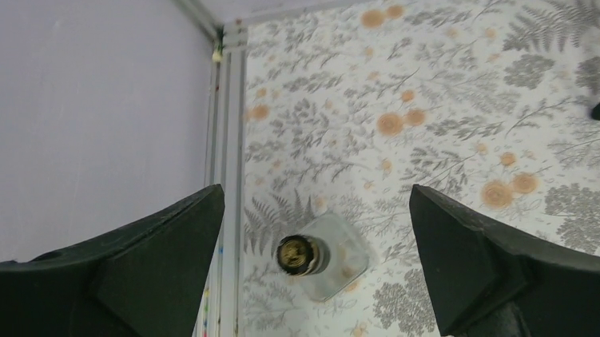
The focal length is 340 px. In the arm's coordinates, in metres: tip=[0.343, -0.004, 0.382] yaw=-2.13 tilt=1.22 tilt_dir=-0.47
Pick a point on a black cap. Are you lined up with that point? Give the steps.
Black cap: at (296, 255)
Spot straight below the gripper: (375, 245)
Error right in the image ≈ -0.034 m
Error up in the image ≈ -0.023 m
Image right, in the arm's axes = (cos(yaw), sin(yaw)) = (cos(-2.13), sin(-2.13)) = (-0.531, -0.848)
Image up, in the arm's axes = (-sin(yaw), cos(yaw)) = (0.848, -0.531)
Move = error right × image right + error up × image up = -0.034 × (-0.531, -0.848) + (-0.023) × (0.848, -0.531) = (-0.001, 0.041) m
Goal = tip + move = (0.343, -0.004) + (-0.001, 0.041) = (0.342, 0.037) m
Distance to move = √((-0.001)² + 0.041²) = 0.041 m
Lined up (within 0.02 m)? 0.041 ≥ 0.02, so no
